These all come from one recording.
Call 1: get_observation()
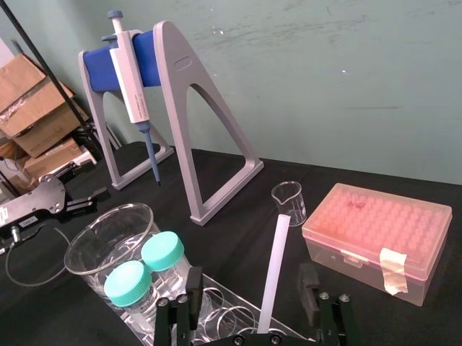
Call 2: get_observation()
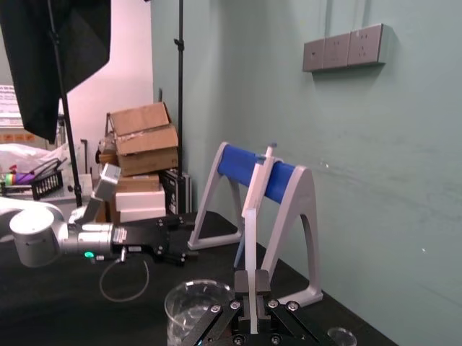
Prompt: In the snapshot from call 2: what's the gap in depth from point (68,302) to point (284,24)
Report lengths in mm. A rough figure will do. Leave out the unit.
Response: 490

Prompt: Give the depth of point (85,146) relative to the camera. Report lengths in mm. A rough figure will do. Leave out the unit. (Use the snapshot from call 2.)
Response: 2411

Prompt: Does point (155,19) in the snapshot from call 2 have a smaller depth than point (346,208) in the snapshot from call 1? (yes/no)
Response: No.

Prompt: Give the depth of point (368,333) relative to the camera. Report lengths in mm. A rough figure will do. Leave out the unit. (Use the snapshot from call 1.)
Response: 247

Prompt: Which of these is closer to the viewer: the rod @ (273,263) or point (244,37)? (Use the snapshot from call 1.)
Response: rod @ (273,263)

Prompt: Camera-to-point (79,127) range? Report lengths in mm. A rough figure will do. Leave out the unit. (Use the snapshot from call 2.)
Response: 2373

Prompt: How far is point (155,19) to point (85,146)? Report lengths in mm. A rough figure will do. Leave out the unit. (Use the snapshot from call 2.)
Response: 1213

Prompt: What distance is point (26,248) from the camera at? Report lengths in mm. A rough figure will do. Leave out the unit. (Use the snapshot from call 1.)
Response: 556

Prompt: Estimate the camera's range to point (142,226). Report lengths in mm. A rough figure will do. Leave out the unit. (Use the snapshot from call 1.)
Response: 325

